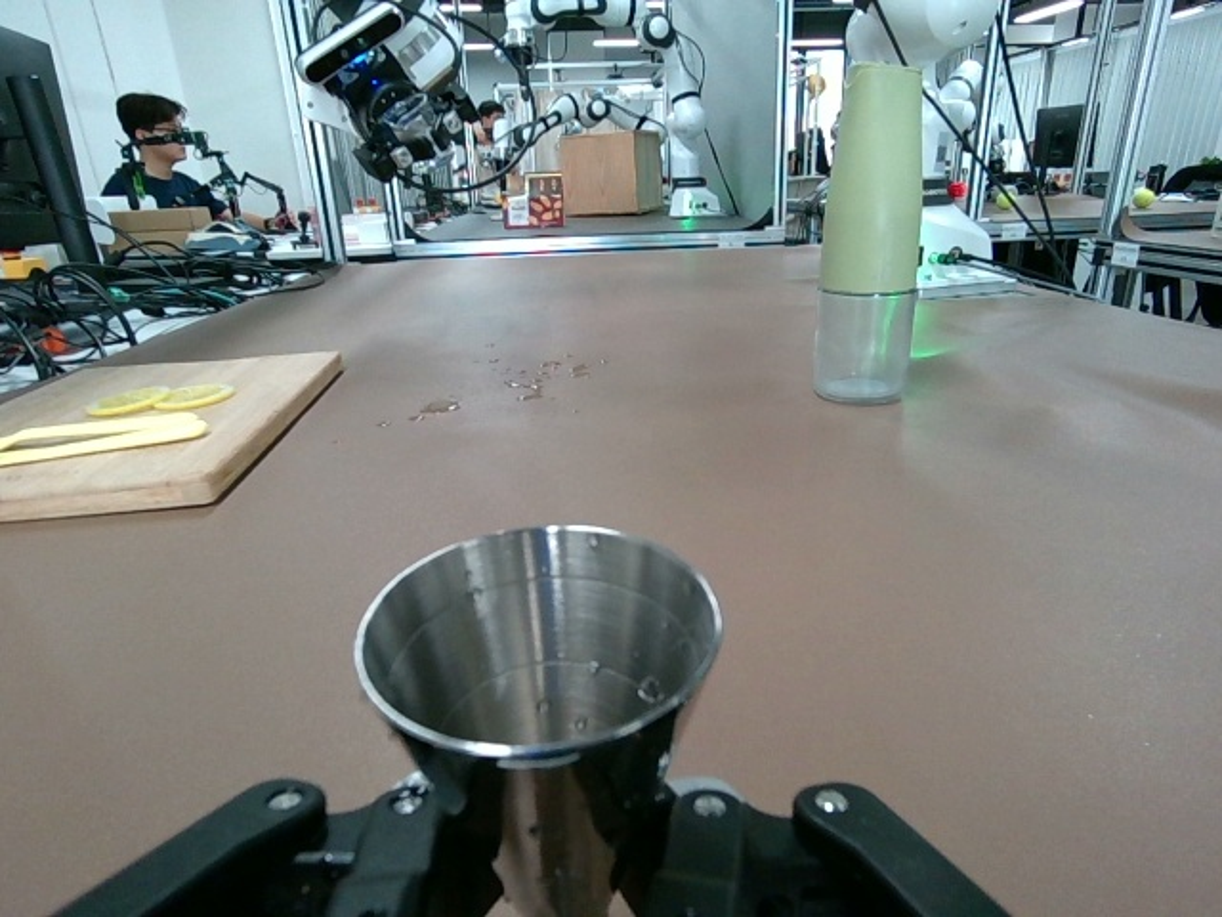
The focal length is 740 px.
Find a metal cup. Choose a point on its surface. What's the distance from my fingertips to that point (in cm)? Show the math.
Where the fingertips would meet: pixel (571, 746), depth ≈ 16.4 cm
Metal cup: pixel (531, 660), depth ≈ 13.0 cm
Forward = object depth - fingertip depth = 13.0 - 16.4 = -3.4 cm
Right of the fingertips ≈ -0.5 cm
Down from the fingertips ≈ -2.8 cm
Straight-line distance = sqrt(forward^2 + right^2 + down^2) = sqrt((-3.4)^2 + (-0.5)^2 + (-2.8)^2) = 4.4 cm
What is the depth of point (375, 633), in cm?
10.7
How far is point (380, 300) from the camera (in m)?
1.157
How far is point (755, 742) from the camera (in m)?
0.238
